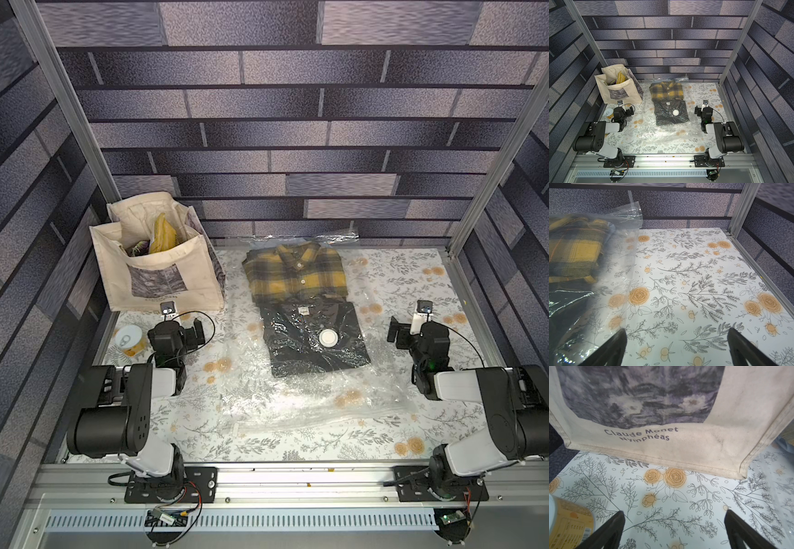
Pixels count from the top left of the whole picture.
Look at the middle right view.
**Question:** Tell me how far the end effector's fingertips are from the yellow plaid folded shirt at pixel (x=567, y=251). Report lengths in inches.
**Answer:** 10.2 inches.

